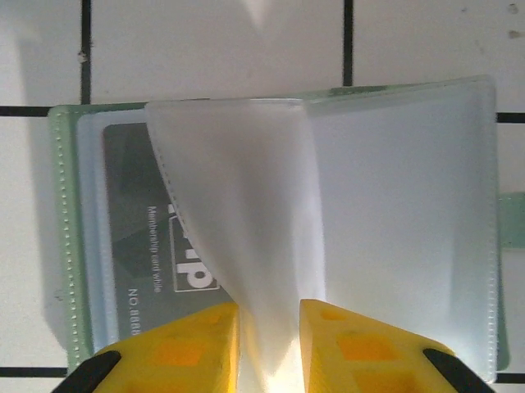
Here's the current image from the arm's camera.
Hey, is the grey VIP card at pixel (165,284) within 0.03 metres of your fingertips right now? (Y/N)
N

